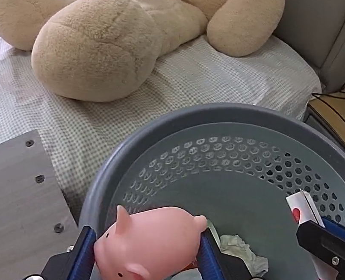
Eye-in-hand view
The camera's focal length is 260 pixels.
Query: From this vantage point, how far off is pixel [109, 108] (metres)? Digits only.
Result: 0.436
Query: What is the depth value of the toy pig at pixel [146, 249] (metres)? Digits only.
Result: 0.096
Query: When you look at this picture and think about how far things are from the camera, which would you say is nearer, pixel [114, 123] or pixel [0, 186]?
Result: pixel [0, 186]
